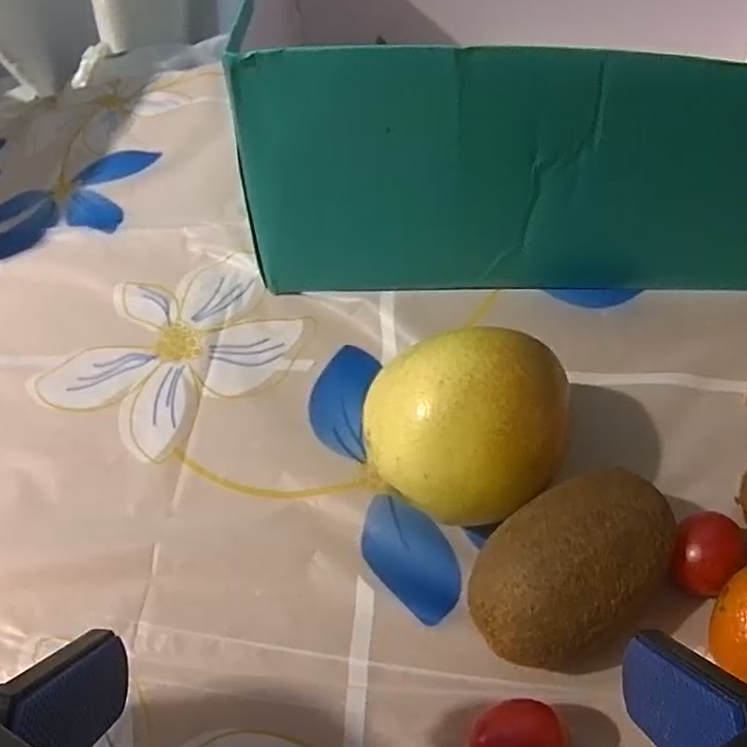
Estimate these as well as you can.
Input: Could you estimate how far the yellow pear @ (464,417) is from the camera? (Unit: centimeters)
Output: 21.1 cm
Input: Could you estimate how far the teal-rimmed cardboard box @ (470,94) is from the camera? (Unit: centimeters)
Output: 23.8 cm
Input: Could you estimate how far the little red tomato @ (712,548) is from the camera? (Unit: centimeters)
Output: 21.5 cm
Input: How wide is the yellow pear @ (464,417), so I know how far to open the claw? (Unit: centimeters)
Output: 6.0 cm
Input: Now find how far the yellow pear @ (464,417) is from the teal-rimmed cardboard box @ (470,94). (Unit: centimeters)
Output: 11.3 cm
